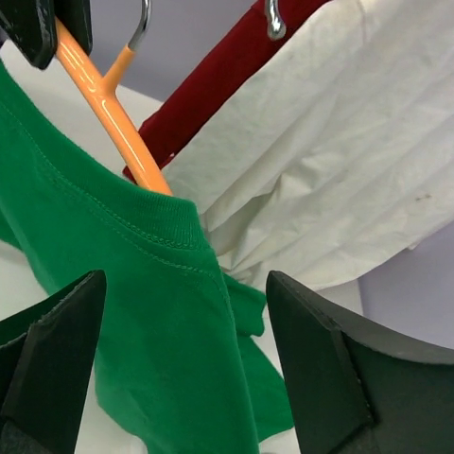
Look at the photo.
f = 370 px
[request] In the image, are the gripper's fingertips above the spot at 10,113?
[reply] no
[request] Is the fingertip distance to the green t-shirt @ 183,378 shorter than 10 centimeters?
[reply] yes
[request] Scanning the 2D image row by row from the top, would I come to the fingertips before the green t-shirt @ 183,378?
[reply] yes
